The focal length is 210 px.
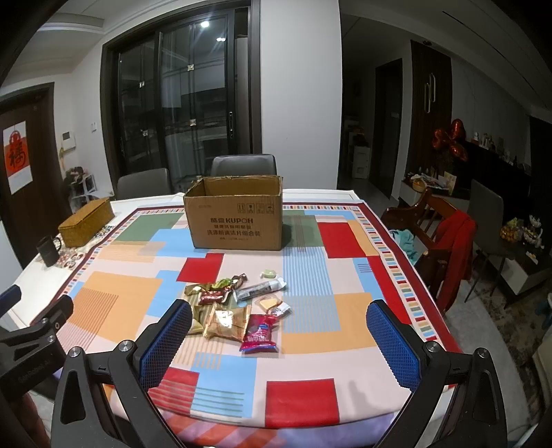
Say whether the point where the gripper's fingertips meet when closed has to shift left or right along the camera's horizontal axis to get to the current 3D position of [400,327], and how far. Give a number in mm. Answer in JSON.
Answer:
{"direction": "right", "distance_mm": 52}

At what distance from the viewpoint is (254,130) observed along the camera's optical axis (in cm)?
141.4

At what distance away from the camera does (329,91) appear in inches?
48.35

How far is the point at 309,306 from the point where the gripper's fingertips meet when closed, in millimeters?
268

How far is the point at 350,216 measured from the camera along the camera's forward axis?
27.04 inches

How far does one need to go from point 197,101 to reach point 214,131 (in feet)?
1.027

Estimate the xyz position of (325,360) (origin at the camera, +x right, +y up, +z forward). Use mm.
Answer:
(70, -186, 279)

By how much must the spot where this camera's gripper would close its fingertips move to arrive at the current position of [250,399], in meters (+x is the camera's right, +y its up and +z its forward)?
(-0.039, -0.183, 0.095)

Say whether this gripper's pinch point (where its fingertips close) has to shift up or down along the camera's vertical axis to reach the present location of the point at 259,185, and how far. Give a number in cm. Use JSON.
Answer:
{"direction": "up", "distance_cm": 18.1}

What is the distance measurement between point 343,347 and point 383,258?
0.899ft

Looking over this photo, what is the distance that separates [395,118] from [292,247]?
2906 millimetres

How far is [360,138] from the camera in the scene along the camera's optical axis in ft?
10.668

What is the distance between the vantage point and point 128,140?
1.535 meters

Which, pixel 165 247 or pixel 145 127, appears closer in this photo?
pixel 165 247

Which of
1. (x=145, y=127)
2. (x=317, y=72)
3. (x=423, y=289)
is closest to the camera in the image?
(x=423, y=289)

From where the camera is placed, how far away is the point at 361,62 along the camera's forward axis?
101.44 inches

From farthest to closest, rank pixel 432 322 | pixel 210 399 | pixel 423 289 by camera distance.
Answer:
pixel 423 289 → pixel 432 322 → pixel 210 399

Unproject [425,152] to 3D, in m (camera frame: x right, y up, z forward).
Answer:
(1.818, 1.050, 2.025)

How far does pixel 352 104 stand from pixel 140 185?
373.1cm

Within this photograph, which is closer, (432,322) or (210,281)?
(432,322)

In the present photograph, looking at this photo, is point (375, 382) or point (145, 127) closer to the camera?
point (375, 382)

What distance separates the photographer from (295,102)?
1293mm

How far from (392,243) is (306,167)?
1162 mm

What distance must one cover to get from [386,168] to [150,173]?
3012 mm

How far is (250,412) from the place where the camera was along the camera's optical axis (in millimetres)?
207

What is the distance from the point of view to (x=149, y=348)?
0.205ft

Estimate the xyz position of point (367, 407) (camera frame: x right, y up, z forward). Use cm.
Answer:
(12.0, -23.1, 20.2)
